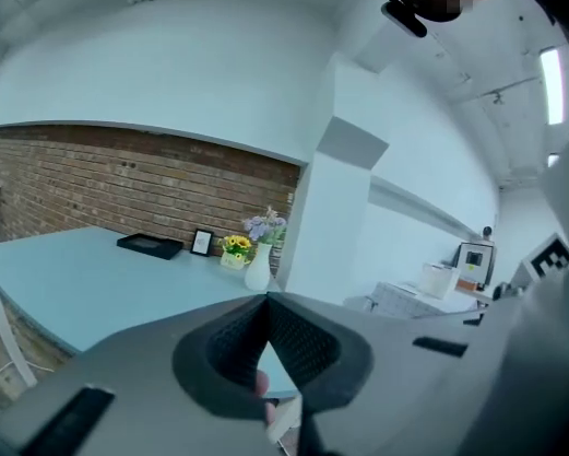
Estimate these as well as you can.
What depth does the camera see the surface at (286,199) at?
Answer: The depth is 106.4 cm.
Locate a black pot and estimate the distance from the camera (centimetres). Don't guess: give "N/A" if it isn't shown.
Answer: N/A
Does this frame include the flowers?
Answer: yes
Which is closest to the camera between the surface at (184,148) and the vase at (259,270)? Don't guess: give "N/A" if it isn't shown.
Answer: The vase at (259,270), I think.
